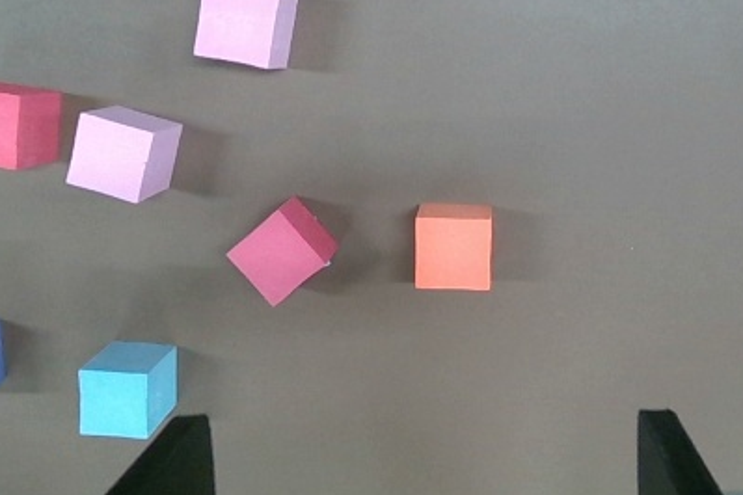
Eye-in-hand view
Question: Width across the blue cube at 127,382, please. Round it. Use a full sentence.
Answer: The width across the blue cube at 127,382 works out to 0.08 meters.

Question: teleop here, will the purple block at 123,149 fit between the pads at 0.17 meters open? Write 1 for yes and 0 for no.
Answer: 1

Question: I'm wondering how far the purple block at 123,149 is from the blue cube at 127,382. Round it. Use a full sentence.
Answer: The segment joining the blue cube at 127,382 and the purple block at 123,149 has a length of 0.20 meters.

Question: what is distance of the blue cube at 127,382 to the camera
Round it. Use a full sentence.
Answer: By my estimate, the blue cube at 127,382 is 0.60 meters from the camera.

